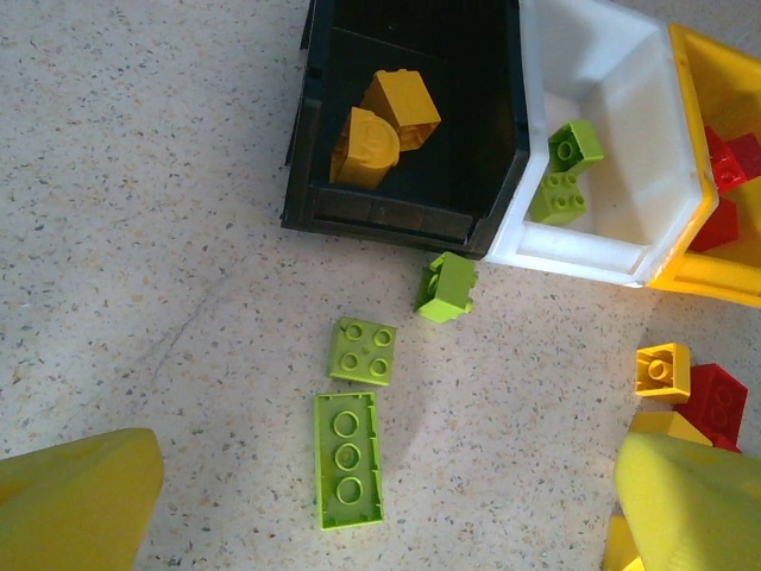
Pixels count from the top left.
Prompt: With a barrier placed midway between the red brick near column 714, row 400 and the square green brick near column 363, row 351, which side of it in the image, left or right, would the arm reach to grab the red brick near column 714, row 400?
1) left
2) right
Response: 2

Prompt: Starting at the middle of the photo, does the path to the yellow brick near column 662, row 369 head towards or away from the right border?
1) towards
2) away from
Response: 1

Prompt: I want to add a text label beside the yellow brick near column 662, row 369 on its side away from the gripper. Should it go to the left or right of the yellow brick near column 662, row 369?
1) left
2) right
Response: 2

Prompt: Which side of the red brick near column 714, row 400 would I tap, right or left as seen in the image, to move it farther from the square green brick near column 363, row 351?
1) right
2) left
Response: 2

